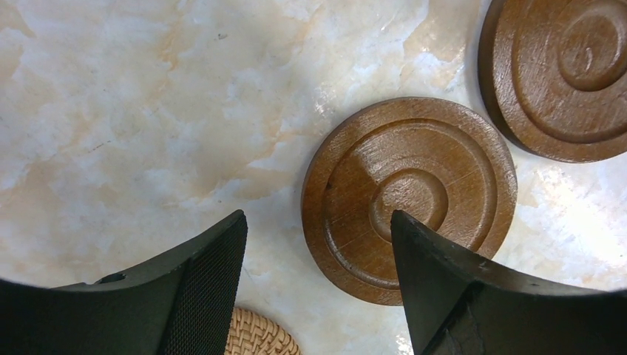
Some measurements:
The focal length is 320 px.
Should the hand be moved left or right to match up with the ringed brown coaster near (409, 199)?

Right.

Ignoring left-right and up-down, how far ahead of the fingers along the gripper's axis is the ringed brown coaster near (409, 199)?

13mm.

